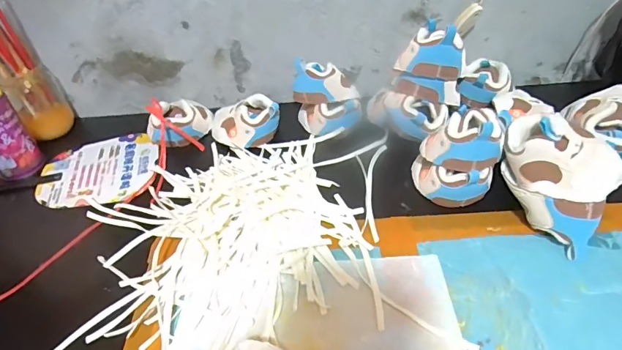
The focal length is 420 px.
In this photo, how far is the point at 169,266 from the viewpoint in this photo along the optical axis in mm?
456

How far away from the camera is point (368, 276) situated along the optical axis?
437 mm

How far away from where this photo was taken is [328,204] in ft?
1.656

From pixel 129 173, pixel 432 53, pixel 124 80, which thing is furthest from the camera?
pixel 124 80

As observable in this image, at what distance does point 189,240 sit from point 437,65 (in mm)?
372

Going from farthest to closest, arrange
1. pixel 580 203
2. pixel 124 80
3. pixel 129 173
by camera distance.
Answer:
pixel 124 80
pixel 129 173
pixel 580 203

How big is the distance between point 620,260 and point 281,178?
15.15 inches

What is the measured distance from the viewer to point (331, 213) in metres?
0.498

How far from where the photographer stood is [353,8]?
0.618 m

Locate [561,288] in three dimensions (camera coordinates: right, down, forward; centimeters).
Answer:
(24.8, 11.2, 41.0)

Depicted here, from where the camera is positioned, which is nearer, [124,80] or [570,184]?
[570,184]

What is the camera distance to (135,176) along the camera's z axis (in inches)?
23.56

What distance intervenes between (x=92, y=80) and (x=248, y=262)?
459 millimetres

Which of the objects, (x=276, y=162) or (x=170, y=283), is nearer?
(x=170, y=283)

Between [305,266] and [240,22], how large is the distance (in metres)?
0.395

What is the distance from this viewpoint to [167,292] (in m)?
0.432

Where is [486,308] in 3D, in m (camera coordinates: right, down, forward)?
(0.169, 0.129, 0.401)

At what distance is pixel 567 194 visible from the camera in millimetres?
429

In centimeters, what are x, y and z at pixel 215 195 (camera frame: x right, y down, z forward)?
(-11.6, 2.4, 50.3)

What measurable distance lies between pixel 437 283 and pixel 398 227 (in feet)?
0.272

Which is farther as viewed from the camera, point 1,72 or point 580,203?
point 1,72

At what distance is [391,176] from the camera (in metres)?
0.560

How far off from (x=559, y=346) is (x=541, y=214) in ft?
0.437
